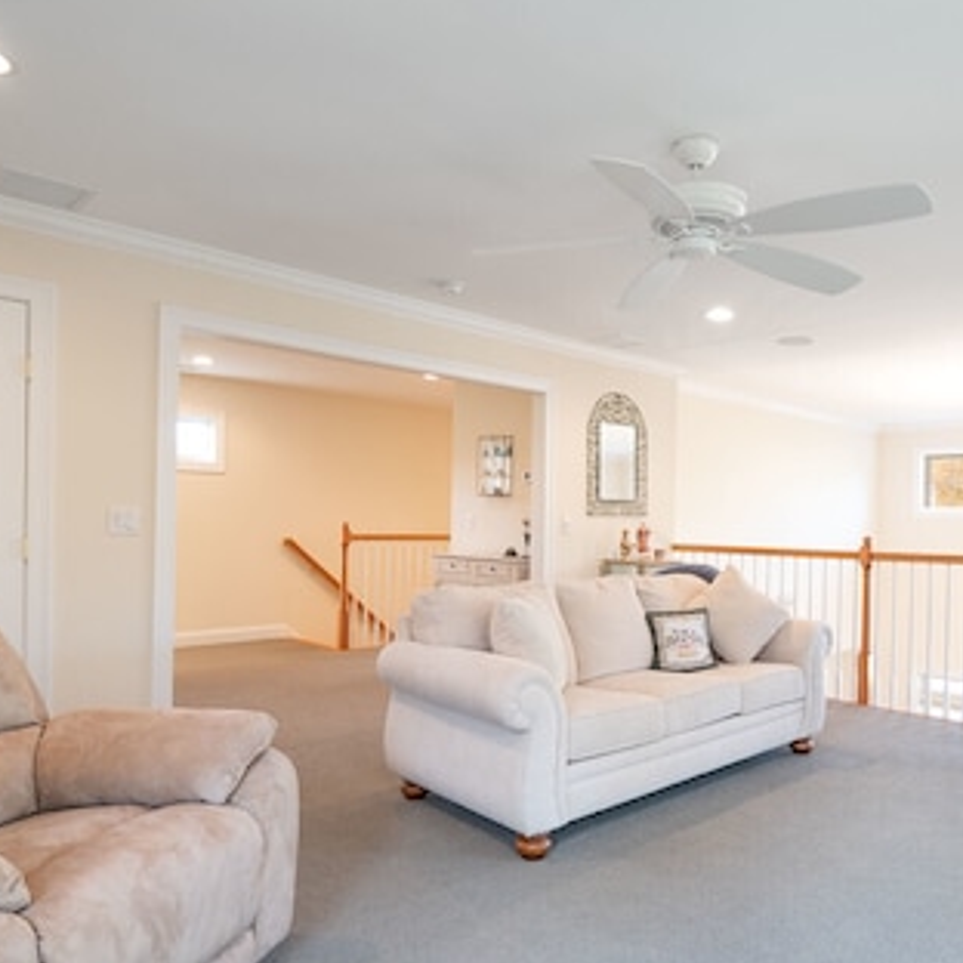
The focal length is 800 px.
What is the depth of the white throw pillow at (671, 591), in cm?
431.4
